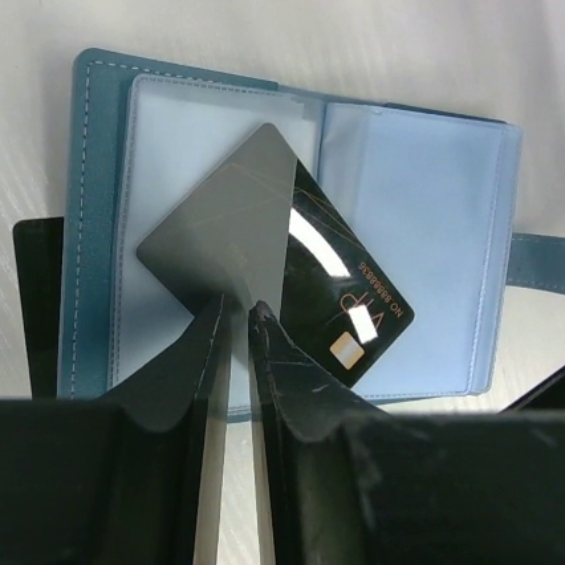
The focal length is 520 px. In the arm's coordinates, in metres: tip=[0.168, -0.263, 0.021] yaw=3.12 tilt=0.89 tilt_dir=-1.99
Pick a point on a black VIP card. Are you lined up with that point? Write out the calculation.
Black VIP card: at (256, 234)
Spot straight below the gripper: (229, 311)
Offset right in the picture ≈ 0.008 m
Offset up in the picture ≈ 0.023 m
Picture right, in the arm's axes = (cos(yaw), sin(yaw)) = (cos(3.12), sin(3.12)) = (-1.000, 0.022)
Picture up, in the arm's axes = (-sin(yaw), cos(yaw)) = (-0.022, -1.000)
Move = offset right × picture right + offset up × picture up = 0.008 × (-1.000, 0.022) + 0.023 × (-0.022, -1.000) = (-0.009, -0.023) m
Target = tip + move = (0.168, -0.263) + (-0.009, -0.023) = (0.159, -0.286) m
Length of the move = √((-0.009)² + (-0.023)²) = 0.025 m
Lined up (within 0.02 m)? 0.025 ≥ 0.02, so no
